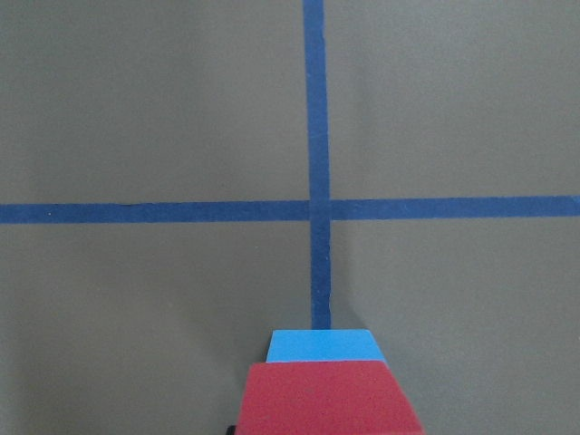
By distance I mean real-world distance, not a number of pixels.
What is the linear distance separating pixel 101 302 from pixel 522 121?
22.7 cm

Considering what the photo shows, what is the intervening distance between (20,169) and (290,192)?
0.454 ft

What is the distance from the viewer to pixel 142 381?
0.22 m

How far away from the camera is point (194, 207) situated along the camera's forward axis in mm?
211

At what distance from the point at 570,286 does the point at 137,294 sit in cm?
21.5

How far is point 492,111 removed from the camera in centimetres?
20.2

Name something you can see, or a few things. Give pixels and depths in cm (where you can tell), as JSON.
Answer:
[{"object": "blue block", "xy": [323, 345]}, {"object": "red block", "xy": [328, 399], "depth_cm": 13.4}]

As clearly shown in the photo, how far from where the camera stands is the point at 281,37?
0.671 ft

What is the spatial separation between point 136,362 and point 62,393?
44 millimetres

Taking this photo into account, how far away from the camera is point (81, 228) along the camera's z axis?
214 millimetres

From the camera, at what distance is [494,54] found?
0.658 feet

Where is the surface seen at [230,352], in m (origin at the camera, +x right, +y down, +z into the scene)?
(-0.030, 0.068, 0.214)

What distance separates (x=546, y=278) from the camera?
0.672ft

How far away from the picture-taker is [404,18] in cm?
20.1

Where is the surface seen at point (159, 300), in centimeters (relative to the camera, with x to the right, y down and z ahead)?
(-6.7, 4.1, 21.4)
